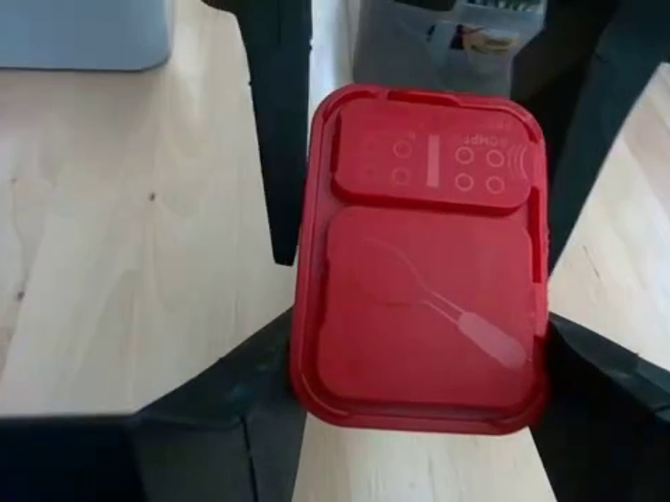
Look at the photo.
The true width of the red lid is 4.5 cm.
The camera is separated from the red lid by 8.0 cm.
